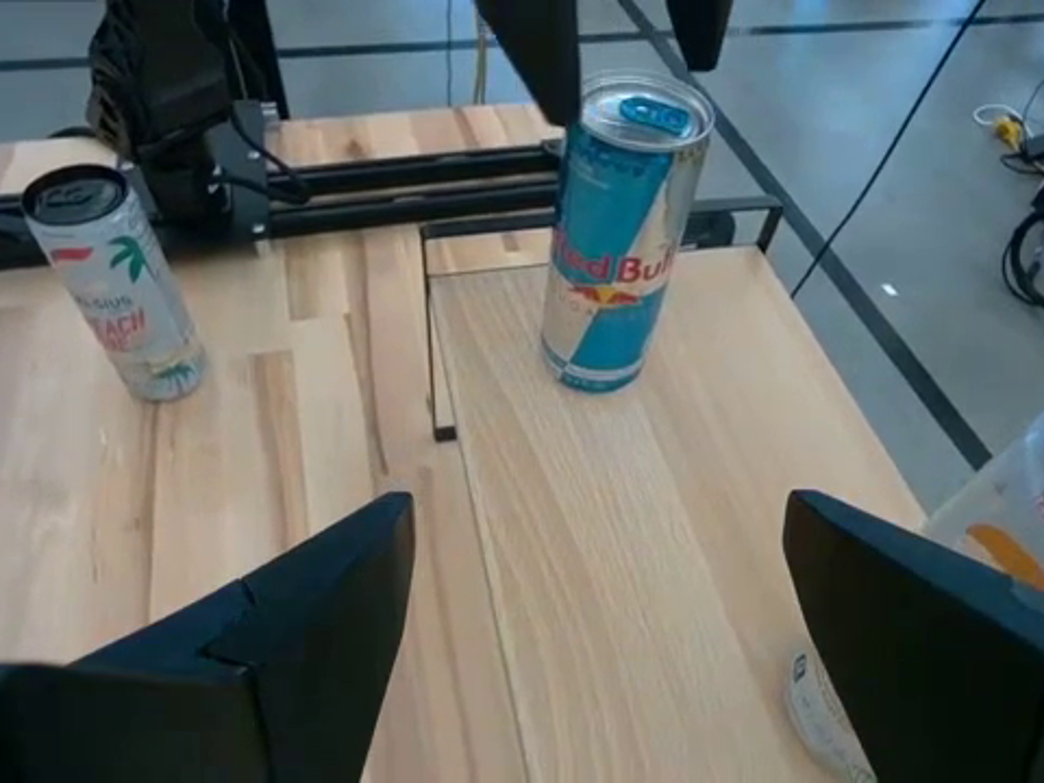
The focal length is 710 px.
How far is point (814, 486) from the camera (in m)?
0.319
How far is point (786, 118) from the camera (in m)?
2.432
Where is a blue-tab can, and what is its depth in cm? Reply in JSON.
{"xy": [638, 138], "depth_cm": 24.4}
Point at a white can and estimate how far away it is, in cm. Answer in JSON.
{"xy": [81, 207], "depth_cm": 38.4}
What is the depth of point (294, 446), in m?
0.480
